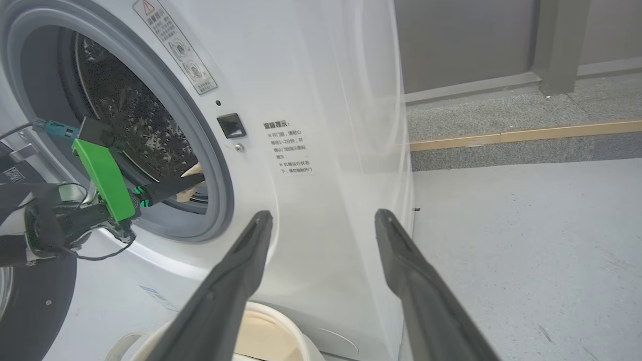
[request] What distance separates the speckled pale grey floor located at (x=540, y=244) from the camera? Use centimetres.
[reply] 56.2 cm
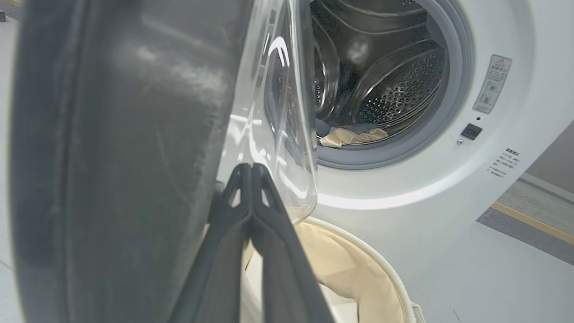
[request] What distance separates point (x=491, y=115) from the camera? Use centimetres.
[reply] 43.1 cm
